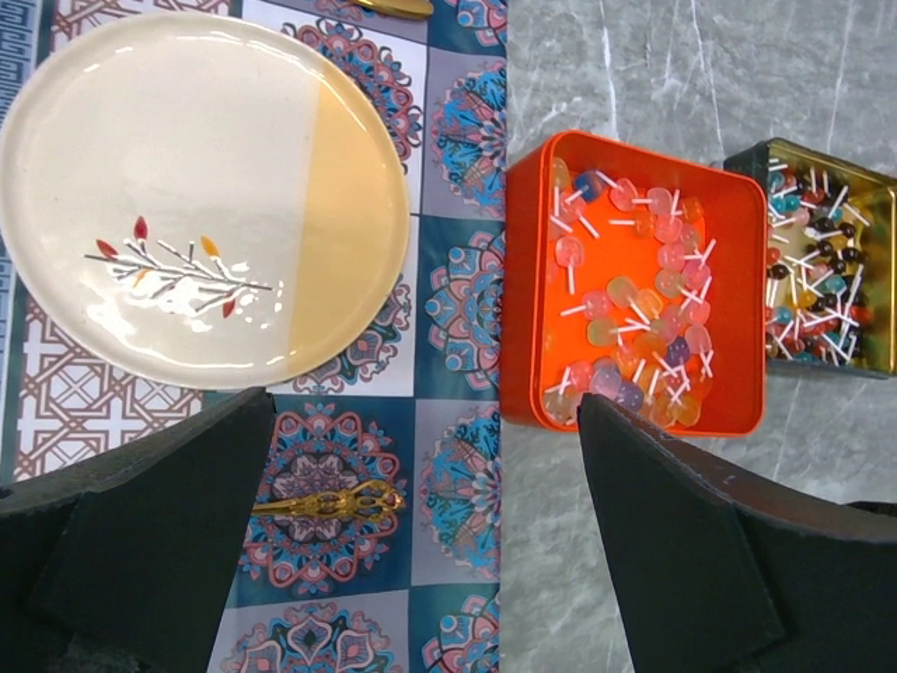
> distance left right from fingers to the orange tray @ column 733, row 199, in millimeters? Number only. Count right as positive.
+216
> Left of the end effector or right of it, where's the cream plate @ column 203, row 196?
left
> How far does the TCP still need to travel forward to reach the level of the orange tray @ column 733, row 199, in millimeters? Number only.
260
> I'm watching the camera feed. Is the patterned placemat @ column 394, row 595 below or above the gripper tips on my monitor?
below
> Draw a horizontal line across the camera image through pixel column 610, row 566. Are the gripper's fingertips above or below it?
above
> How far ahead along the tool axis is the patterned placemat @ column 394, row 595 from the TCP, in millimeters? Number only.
10
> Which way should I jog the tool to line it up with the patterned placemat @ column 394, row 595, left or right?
left
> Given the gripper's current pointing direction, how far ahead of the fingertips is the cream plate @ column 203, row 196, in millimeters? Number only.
168
